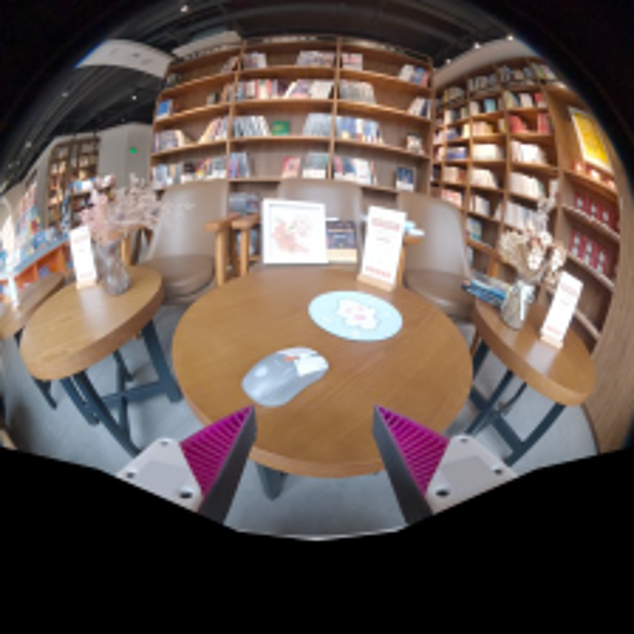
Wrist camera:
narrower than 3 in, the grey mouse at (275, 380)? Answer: yep
